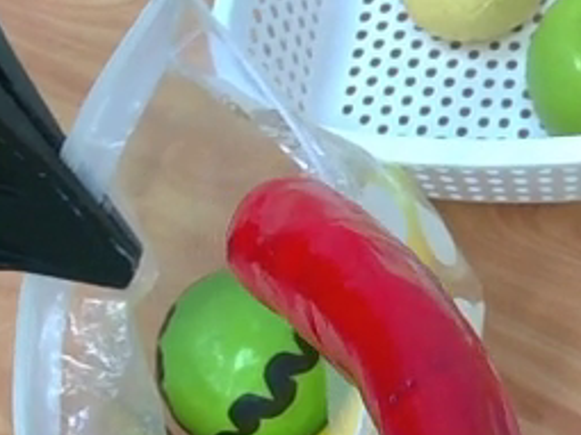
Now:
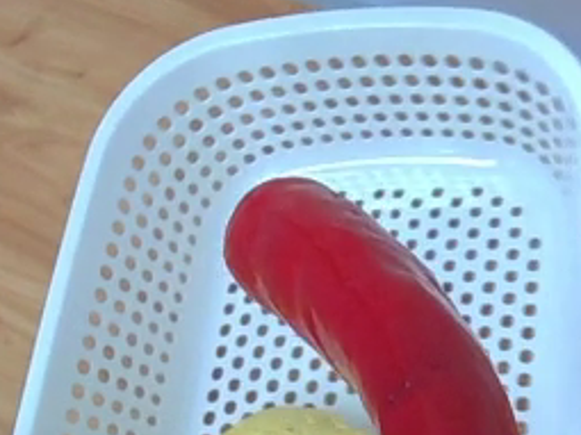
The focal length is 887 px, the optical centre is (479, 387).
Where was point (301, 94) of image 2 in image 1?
out of view
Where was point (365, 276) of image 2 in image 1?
moved
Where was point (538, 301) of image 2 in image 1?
out of view
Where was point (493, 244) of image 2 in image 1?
out of view
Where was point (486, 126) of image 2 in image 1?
out of view
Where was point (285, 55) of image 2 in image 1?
out of view
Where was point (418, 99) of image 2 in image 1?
out of view
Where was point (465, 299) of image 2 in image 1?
out of view
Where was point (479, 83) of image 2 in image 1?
out of view
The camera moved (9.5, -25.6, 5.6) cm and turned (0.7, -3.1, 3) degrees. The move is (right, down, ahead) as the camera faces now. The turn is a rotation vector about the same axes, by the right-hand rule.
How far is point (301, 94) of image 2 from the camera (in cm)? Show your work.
Same point in image 1: out of view, so can't triangulate
Estimated depth ≈ 43.9 cm
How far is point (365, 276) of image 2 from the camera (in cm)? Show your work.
Same point in image 1: it moved, so can't triangulate
Estimated depth ≈ 13.8 cm
